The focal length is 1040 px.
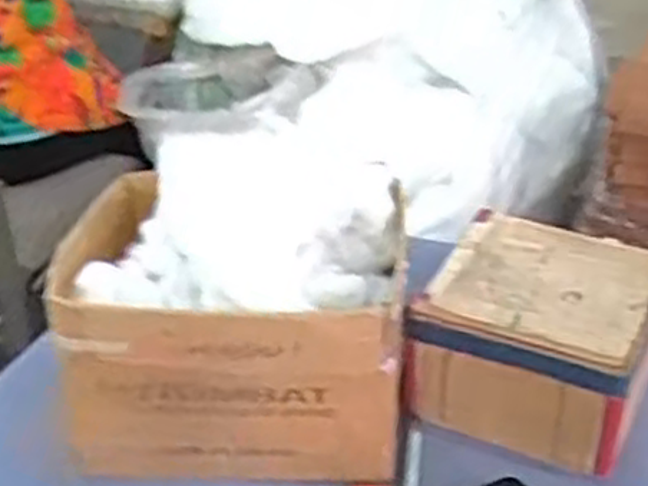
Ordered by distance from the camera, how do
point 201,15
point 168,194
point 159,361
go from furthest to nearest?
point 201,15
point 168,194
point 159,361

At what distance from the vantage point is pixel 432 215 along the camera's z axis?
208.6cm

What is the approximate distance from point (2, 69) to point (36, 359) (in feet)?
3.69

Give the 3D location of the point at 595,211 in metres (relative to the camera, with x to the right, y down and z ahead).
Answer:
(0.555, -0.064, 2.094)

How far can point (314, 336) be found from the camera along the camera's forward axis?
0.86 metres

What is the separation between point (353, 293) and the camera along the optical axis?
3.080 feet

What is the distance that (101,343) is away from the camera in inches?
34.79

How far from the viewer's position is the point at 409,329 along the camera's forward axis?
972mm

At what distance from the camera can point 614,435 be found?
36.72 inches

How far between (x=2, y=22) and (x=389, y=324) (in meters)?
1.54

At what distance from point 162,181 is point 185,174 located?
2.6cm

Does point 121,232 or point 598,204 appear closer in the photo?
point 121,232

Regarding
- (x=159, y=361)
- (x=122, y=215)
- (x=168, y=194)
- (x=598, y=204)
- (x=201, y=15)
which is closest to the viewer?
(x=159, y=361)

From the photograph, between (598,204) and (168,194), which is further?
(598,204)

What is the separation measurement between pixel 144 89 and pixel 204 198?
1397mm

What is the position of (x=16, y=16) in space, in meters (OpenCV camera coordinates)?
(-0.631, -0.466, 2.142)

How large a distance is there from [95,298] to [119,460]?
0.499 feet

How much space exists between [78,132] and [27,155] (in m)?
0.12

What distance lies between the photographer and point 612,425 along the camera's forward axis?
3.041 ft

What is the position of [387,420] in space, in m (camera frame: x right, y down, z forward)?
(0.057, 0.157, 0.918)

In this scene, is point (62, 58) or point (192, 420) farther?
point (62, 58)

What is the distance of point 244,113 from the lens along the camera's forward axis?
2103 millimetres

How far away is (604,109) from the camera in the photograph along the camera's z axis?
199.9 centimetres
